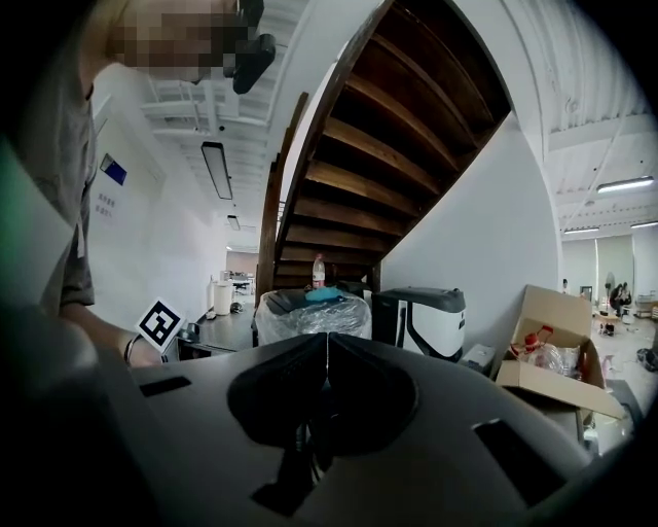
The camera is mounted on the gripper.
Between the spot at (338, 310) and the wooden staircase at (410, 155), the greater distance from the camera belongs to the wooden staircase at (410, 155).
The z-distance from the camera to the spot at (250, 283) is 17.3 ft.
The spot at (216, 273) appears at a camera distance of 12.8 ft.
